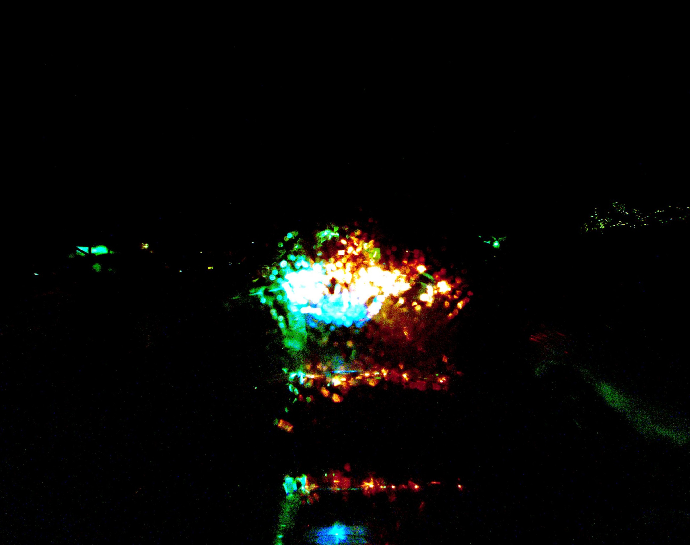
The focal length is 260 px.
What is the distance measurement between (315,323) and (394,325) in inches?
98.6

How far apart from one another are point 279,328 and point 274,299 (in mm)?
8908

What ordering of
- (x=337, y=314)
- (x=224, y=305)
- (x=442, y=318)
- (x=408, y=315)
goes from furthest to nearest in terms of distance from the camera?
1. (x=224, y=305)
2. (x=408, y=315)
3. (x=442, y=318)
4. (x=337, y=314)

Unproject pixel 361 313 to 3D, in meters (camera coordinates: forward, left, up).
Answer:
(6.21, -0.28, -1.01)

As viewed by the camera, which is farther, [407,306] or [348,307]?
[407,306]

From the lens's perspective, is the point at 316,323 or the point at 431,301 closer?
the point at 316,323

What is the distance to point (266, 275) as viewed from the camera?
113ft

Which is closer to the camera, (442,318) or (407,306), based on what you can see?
(442,318)

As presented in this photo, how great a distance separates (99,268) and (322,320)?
192 inches

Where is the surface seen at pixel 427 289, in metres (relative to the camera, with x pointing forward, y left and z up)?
(10.28, -3.07, -0.71)

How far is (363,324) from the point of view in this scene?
6.17 metres

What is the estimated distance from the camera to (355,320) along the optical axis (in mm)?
6167

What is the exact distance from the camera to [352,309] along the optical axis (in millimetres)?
6179

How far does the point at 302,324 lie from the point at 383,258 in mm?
41124

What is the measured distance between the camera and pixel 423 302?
10153 mm

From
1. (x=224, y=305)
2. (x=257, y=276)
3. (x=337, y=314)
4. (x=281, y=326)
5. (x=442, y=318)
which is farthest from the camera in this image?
(x=257, y=276)

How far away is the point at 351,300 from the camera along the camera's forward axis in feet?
20.5

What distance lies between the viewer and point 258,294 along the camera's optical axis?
66.8 feet

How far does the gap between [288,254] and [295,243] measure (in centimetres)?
79

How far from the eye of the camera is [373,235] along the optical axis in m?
50.2

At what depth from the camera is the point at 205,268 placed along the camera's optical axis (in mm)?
18933

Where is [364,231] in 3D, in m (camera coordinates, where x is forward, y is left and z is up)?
(50.16, -2.91, 7.47)

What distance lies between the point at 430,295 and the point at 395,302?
2787 mm
